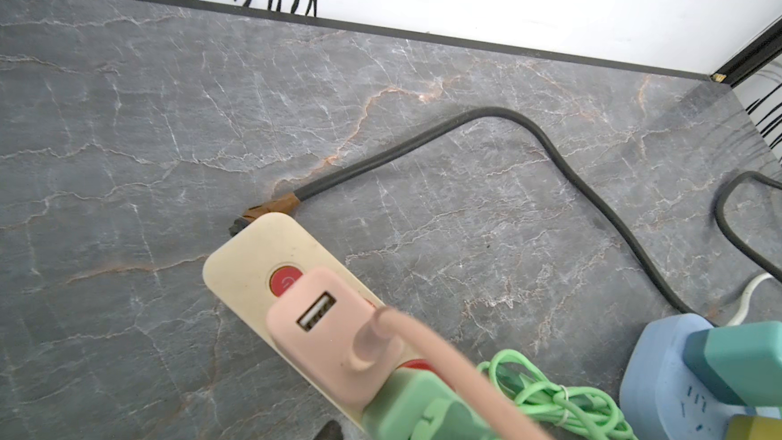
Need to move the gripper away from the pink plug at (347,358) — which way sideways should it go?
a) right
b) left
a)
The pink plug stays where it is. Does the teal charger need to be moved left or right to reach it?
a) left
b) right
a)
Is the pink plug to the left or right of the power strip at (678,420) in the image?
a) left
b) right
a)
